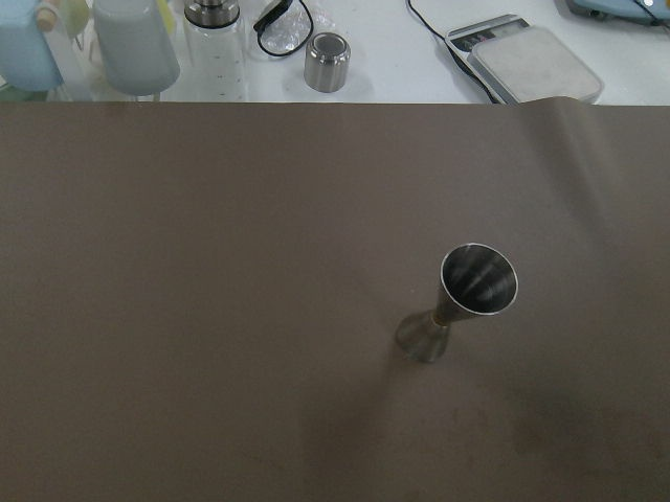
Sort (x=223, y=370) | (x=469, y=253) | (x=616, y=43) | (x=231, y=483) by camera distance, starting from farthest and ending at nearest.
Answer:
(x=616, y=43) > (x=223, y=370) > (x=231, y=483) > (x=469, y=253)

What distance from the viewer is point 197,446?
1.107 ft

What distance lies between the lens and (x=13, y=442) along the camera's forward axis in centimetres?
32.5

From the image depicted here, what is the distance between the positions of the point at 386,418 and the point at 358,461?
37 millimetres

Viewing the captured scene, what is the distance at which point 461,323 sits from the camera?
403 millimetres

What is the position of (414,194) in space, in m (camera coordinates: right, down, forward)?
(0.074, -0.056, 0.458)

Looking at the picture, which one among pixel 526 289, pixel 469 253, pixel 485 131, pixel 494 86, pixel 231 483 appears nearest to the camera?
pixel 469 253

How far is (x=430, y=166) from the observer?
1.561 feet

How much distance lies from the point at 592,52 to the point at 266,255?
0.648 m

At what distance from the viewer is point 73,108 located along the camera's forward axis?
1.503 ft

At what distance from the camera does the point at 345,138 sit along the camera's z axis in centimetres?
48.0

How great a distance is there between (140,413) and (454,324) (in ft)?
0.816

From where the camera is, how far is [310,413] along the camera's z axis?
0.356 meters

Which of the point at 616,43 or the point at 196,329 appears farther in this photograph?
the point at 616,43

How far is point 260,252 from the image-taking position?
1.353ft

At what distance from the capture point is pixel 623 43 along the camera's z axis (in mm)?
772

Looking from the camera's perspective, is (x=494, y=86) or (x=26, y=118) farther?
(x=494, y=86)

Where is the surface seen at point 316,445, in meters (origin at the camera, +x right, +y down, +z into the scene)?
(-0.013, 0.136, 0.347)

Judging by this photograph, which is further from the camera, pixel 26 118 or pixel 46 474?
pixel 26 118

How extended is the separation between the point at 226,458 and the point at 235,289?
127 mm

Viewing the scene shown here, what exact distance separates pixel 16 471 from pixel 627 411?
1.465ft

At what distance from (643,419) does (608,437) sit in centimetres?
3.5

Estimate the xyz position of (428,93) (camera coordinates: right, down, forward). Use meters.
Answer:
(0.127, -0.219, 0.664)
